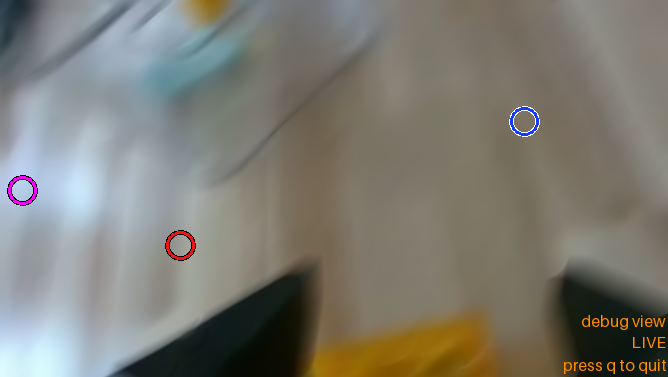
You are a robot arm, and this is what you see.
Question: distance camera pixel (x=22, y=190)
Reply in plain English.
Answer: I'd say 347 millimeters.

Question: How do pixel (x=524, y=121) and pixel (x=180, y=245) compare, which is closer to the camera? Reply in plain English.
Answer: Pixel (x=524, y=121) is in front.

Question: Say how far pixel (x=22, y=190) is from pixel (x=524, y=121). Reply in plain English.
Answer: The distance is about 313 millimeters.

